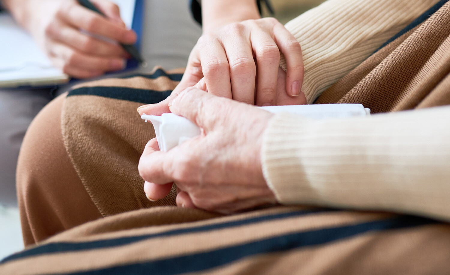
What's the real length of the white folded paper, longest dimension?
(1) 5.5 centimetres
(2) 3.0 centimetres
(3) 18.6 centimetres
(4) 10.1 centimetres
3
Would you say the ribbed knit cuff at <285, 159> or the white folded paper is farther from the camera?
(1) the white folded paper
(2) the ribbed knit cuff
1
